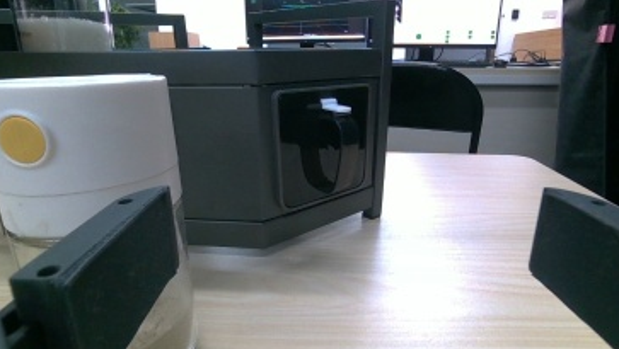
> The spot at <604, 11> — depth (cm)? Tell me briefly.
Its depth is about 112.8 cm.
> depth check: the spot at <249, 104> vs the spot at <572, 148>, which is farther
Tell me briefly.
The spot at <572, 148>.
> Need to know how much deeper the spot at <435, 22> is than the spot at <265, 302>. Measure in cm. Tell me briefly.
The spot at <435, 22> is farther by 153.0 cm.
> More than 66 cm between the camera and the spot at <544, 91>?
yep
